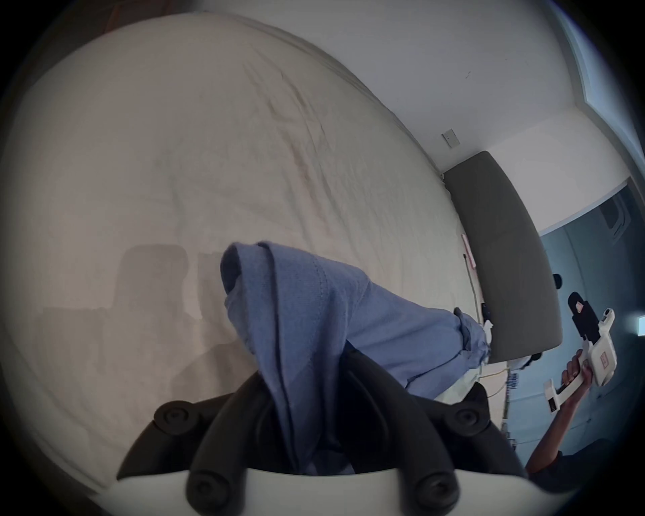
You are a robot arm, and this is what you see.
* **camera depth of the spot at x=346, y=153 (mm):** 317
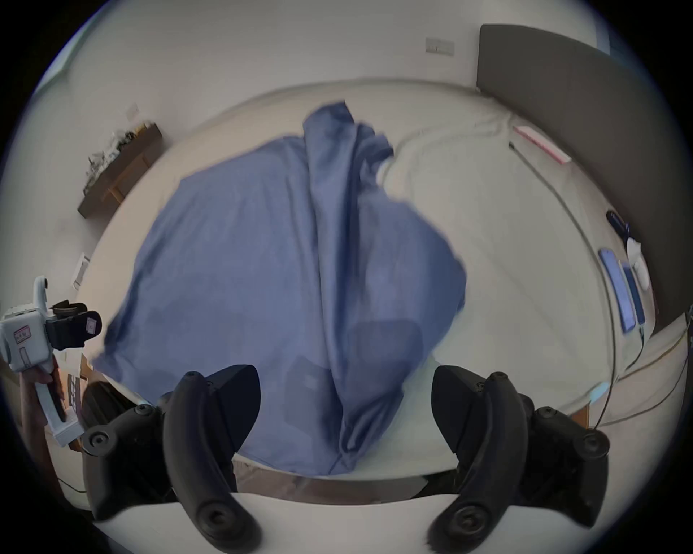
* **camera depth of the spot at x=518, y=294 (mm):** 185
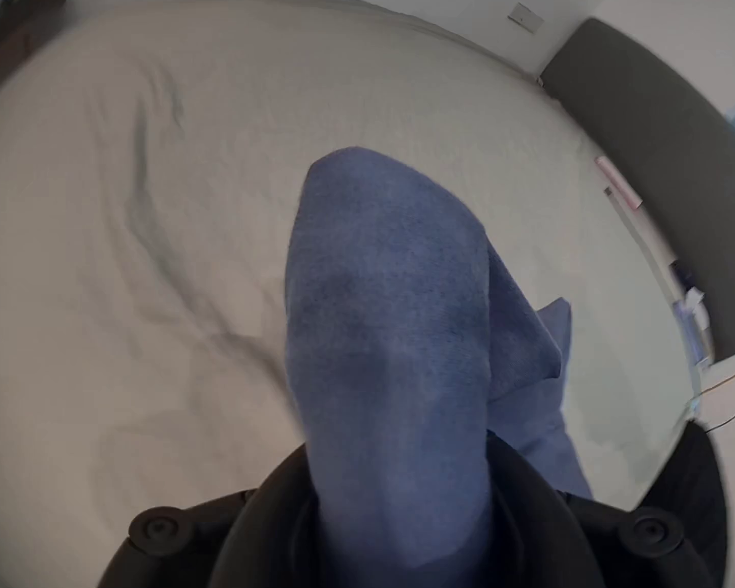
* **camera depth of the spot at x=247, y=84 (mm):** 284
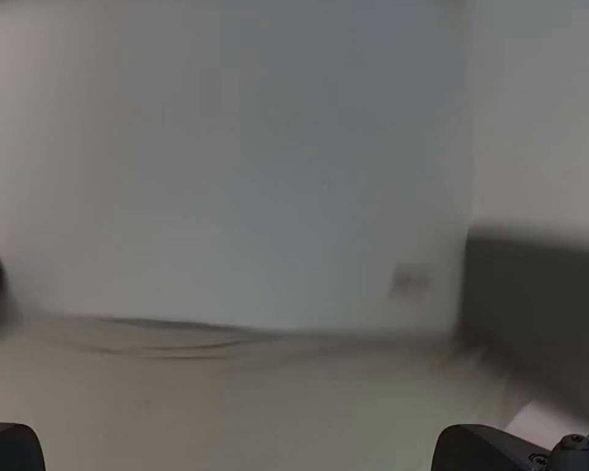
* **camera depth of the spot at x=18, y=185 (mm):** 1341
